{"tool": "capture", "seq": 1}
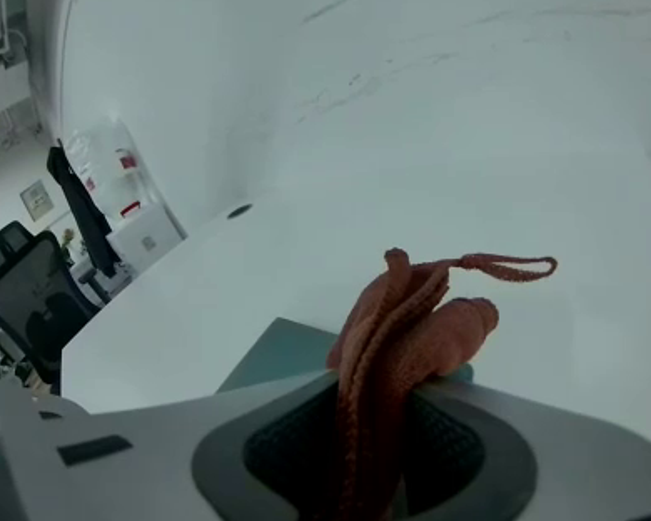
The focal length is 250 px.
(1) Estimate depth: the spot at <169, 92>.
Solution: 26.3 in
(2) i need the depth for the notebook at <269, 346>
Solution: 7.2 in
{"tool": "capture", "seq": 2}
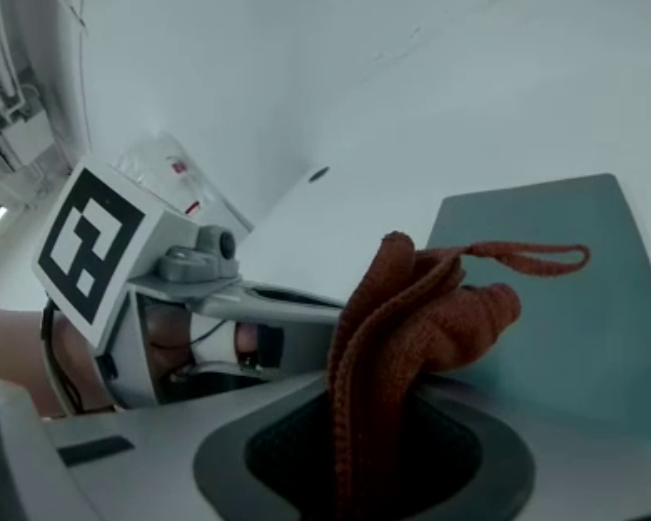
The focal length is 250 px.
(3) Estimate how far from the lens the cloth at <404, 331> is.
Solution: 3.5 in
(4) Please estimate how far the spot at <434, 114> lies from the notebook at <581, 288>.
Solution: 19.2 in
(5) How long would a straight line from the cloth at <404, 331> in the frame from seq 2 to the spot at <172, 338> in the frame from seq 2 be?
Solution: 4.3 in
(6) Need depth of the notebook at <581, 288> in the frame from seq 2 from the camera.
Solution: 3.7 in
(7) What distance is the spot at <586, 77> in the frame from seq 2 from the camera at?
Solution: 8.2 in
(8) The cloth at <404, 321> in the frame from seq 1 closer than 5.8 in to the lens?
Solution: yes
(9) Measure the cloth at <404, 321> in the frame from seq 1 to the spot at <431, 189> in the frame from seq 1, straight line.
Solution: 10.4 in
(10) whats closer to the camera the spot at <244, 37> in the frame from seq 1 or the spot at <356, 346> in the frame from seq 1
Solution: the spot at <356, 346> in the frame from seq 1
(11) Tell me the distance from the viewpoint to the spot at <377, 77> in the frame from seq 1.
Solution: 13.6 in
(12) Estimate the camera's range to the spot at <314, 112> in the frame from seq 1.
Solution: 17.7 in
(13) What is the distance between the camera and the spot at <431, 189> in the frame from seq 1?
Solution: 12.0 in
